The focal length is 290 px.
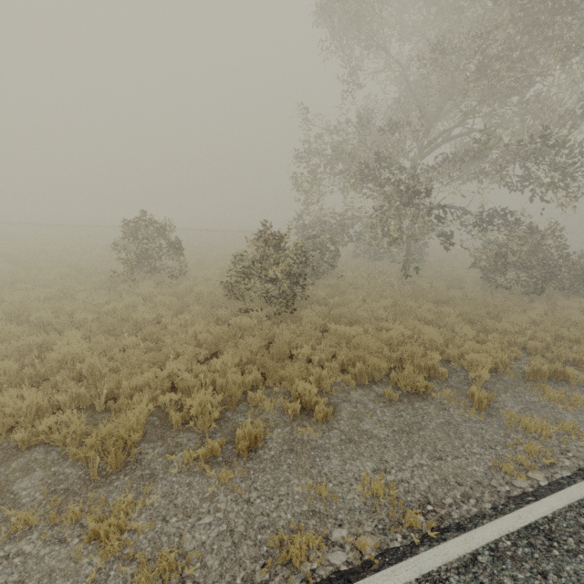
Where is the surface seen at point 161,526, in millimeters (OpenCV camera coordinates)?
(-1517, 2712, 3383)

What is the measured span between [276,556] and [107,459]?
8.45 ft

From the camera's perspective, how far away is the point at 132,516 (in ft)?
11.2

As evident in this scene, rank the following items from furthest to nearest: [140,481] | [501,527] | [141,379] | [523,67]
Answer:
[523,67]
[141,379]
[140,481]
[501,527]

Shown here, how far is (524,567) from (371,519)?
1.53 m

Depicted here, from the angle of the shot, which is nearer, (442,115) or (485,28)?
(485,28)

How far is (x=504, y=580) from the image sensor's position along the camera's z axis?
289 cm

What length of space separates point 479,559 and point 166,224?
13605 mm

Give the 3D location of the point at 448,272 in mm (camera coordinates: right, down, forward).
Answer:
(10585, -1327, 19750)

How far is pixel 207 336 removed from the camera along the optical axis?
784cm

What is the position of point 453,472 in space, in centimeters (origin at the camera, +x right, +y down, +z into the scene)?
(240, 267, 432)

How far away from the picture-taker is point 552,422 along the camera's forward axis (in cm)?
553

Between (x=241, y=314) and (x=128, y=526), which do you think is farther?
(x=241, y=314)

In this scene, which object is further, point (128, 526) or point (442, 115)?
point (442, 115)

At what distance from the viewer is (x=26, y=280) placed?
37.8 ft

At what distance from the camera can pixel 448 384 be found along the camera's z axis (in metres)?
6.62

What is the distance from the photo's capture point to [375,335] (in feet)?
27.7

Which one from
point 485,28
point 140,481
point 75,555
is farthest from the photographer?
point 485,28

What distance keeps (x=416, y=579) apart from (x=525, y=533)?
153 cm

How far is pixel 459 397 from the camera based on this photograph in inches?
243
